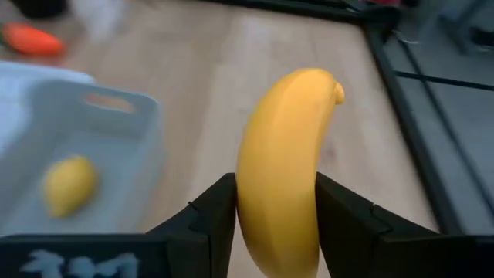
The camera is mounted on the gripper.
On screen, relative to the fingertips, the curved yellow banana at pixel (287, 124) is higher.
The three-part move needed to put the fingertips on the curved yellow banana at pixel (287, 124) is 0.00 m to the right, 0.03 m up and 0.01 m back.
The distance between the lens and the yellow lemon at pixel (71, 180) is 0.25 m.
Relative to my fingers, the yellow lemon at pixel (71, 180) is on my left.
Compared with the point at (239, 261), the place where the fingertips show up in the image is higher.
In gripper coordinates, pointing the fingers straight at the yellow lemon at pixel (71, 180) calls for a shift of 0.19 m to the left and 0.07 m down.
